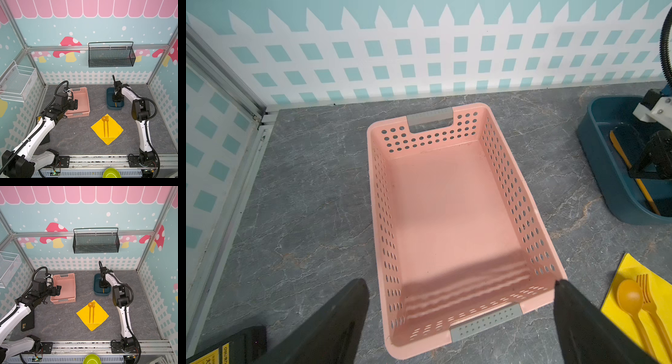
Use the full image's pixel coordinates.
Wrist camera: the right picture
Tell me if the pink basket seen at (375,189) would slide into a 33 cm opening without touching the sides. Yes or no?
Yes
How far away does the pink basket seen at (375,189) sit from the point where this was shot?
Approximately 28.6 cm
